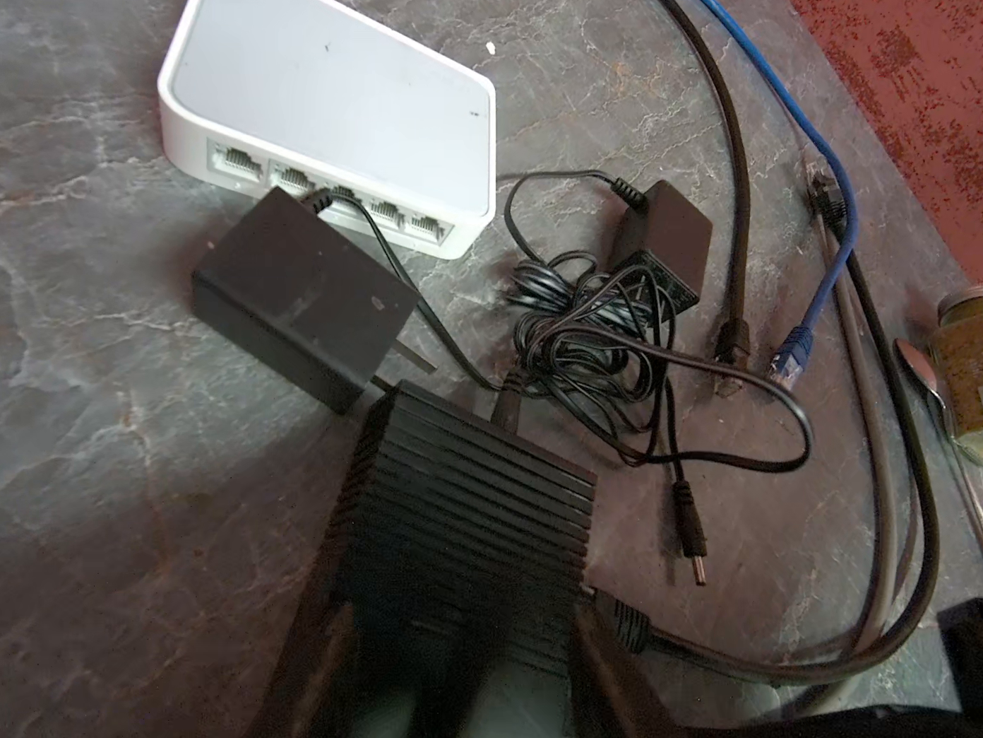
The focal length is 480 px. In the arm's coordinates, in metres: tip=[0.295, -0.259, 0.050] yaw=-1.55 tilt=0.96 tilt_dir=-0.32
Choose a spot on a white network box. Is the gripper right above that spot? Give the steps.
White network box: pixel (304, 99)
Where the gripper would land: (426, 630)
Offset right in the image ≈ -0.043 m
Offset up in the image ≈ 0.136 m
Image right, in the arm's axes = (cos(yaw), sin(yaw)) = (cos(-1.55), sin(-1.55)) = (0.021, -1.000)
Image up, in the arm's axes = (-sin(yaw), cos(yaw)) = (1.000, 0.021)
Move = offset right × image right + offset up × image up = -0.043 × (0.021, -1.000) + 0.136 × (1.000, 0.021) = (0.135, 0.046) m
Goal = tip + move = (0.295, -0.259) + (0.135, 0.046) = (0.430, -0.213) m
Distance to move = √(0.135² + 0.046²) = 0.143 m
Lined up (within 0.02 m)? 0.143 ≥ 0.02, so no
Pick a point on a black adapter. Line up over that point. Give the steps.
Black adapter: pixel (294, 293)
Where the gripper would land: (426, 630)
Offset right in the image ≈ -0.038 m
Offset up in the image ≈ 0.072 m
Image right, in the arm's axes = (cos(yaw), sin(yaw)) = (cos(-1.55), sin(-1.55)) = (0.021, -1.000)
Image up, in the arm's axes = (-sin(yaw), cos(yaw)) = (1.000, 0.021)
Move = offset right × image right + offset up × image up = -0.038 × (0.021, -1.000) + 0.072 × (1.000, 0.021) = (0.071, 0.040) m
Goal = tip + move = (0.295, -0.259) + (0.071, 0.040) = (0.366, -0.219) m
Distance to move = √(0.071² + 0.040²) = 0.081 m
Lined up already (within 0.02 m)? 0.081 ≥ 0.02, so no
